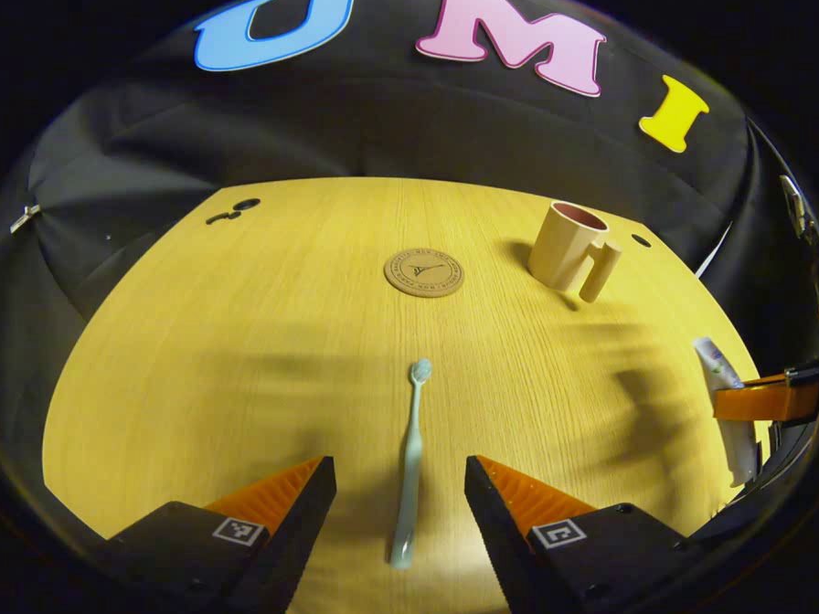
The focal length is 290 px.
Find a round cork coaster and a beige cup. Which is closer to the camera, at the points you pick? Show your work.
Round cork coaster: pixel (422, 269), depth ≈ 31.9 cm
Beige cup: pixel (572, 236), depth ≈ 26.5 cm
Compare the depths: 26.5 < 31.9
Answer: beige cup
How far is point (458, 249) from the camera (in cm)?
36.3
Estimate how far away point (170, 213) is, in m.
0.440
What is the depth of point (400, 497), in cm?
16.2
